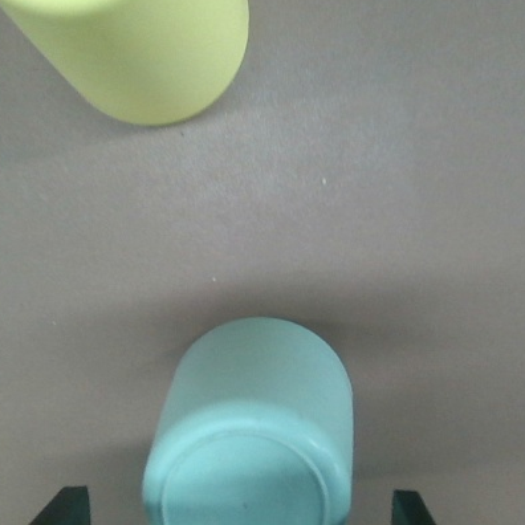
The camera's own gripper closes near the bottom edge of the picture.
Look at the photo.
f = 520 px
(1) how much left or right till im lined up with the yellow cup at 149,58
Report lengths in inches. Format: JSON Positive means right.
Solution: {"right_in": -1.1}
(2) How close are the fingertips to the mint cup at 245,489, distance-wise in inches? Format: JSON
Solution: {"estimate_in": 1.4}
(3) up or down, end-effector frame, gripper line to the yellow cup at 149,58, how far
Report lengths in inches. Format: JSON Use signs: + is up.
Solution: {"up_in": 5.3}
